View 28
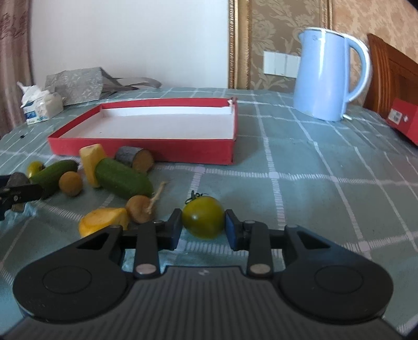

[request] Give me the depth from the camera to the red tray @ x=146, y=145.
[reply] 23.2 centimetres
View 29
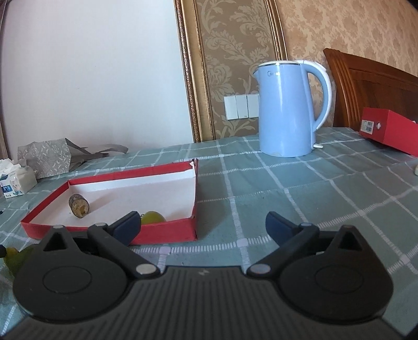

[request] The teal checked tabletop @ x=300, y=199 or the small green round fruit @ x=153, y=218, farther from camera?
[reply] the teal checked tabletop
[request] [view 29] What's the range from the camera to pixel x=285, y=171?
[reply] 36.8 centimetres
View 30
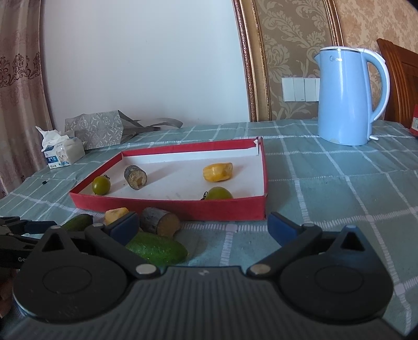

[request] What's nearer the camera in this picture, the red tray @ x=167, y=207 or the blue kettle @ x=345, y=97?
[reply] the red tray
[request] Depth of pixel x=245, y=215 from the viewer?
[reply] 21.1 centimetres
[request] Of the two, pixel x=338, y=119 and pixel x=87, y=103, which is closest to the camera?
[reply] pixel x=338, y=119
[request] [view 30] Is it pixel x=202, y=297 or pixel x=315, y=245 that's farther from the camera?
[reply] pixel x=315, y=245
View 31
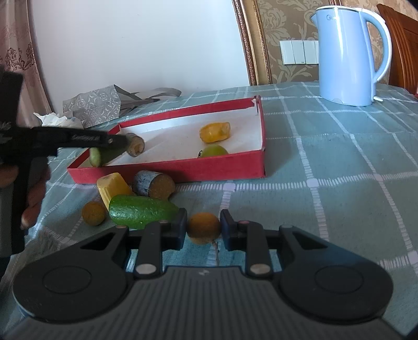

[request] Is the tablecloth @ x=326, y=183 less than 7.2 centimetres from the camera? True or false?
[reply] false
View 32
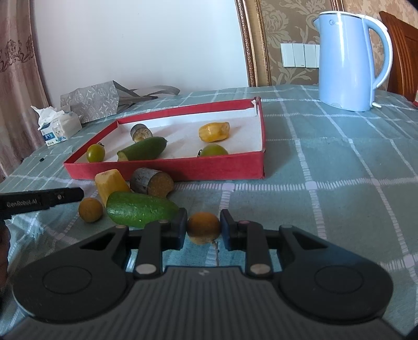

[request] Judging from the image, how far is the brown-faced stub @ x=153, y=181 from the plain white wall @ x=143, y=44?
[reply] 79.7 centimetres
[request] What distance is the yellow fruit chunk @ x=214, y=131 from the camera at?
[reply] 28.0 centimetres
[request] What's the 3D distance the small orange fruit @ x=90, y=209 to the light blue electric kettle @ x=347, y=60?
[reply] 53.1 centimetres
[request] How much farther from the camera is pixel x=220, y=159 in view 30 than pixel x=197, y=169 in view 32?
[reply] 17.1 centimetres
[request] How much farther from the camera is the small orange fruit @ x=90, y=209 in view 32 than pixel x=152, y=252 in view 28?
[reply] 11.8 centimetres
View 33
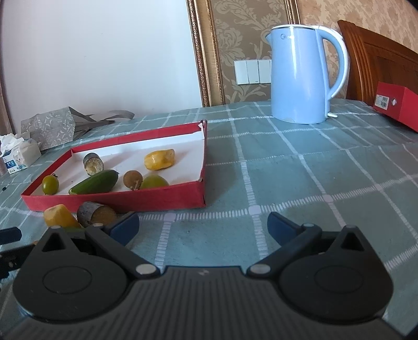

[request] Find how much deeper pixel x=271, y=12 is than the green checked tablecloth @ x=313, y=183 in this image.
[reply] 30.1 centimetres
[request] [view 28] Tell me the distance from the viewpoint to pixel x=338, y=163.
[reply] 24.3 centimetres
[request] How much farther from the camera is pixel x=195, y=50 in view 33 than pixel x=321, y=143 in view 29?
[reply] 10.7 centimetres
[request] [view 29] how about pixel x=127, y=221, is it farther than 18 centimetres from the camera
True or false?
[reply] false
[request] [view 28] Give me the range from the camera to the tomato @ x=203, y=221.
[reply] 12.5 centimetres
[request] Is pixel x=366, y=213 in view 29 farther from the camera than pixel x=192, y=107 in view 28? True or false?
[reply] false
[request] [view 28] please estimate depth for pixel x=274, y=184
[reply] 21.3 centimetres
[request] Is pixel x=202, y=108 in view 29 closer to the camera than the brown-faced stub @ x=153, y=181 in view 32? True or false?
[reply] false
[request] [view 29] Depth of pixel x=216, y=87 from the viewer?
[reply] 68.2 centimetres
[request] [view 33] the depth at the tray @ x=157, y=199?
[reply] 19.9 centimetres
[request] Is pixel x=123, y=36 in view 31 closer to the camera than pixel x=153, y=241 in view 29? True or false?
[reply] false
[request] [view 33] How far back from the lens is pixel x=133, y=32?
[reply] 63.3 centimetres
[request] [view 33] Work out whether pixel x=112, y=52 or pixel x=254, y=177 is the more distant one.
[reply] pixel x=112, y=52
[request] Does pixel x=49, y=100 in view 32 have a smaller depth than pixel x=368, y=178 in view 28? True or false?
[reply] false
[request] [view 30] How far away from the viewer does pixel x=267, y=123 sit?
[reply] 60.4 centimetres
